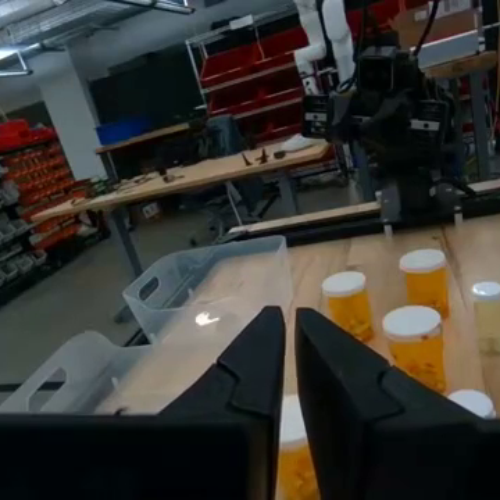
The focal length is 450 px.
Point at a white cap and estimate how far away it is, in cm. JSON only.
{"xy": [410, 324], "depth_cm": 35.9}
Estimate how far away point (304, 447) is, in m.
0.280
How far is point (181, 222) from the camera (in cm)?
445.0
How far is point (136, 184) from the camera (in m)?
2.783
